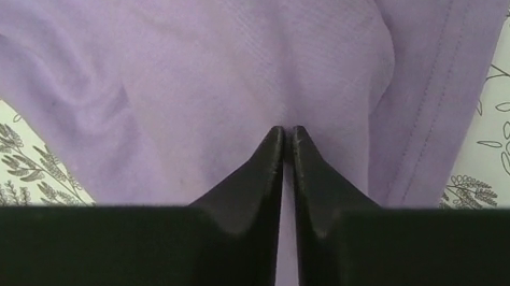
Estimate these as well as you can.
Tell me how much farther the gripper must advance to line up with the cloth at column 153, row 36.
a: 2.7 inches b: 1.8 inches
b
how far left or right do the fingers have to go to be in line with the cloth
a: 2.2 inches right b: 2.2 inches left
b
